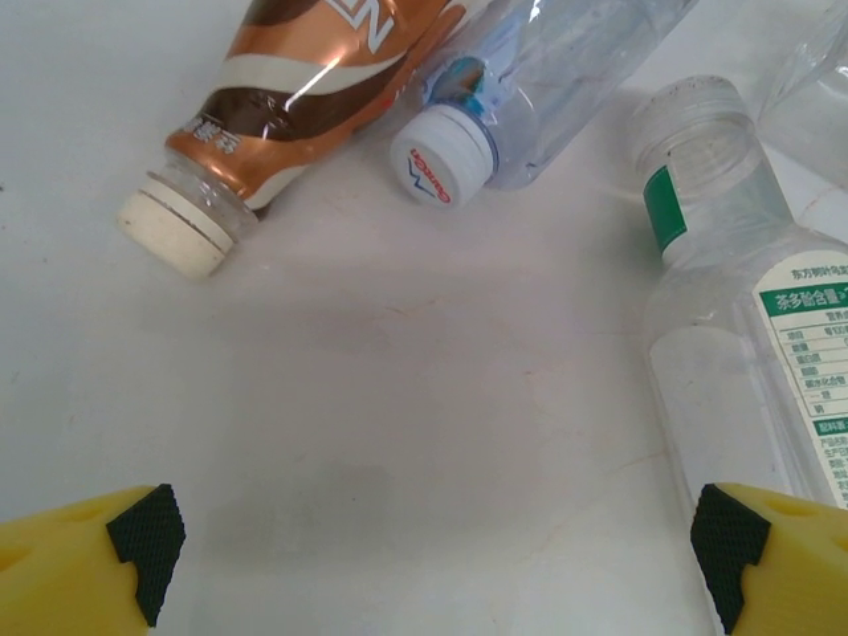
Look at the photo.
- Which is positioned farther from the gripper's fingertips, the green-and-white-labelled bottle at x=742, y=358 or the white-capped bottle at x=555, y=80?
= white-capped bottle
- Given the location of the green-and-white-labelled bottle at x=742, y=358, what camera-frame translation (left/right, up/down, forward/back) would bring the brown-labelled bottle at x=305, y=66 to it? Measure in cm. Use signs: + is right and down and forward.
= +12.2, +8.6, -1.4
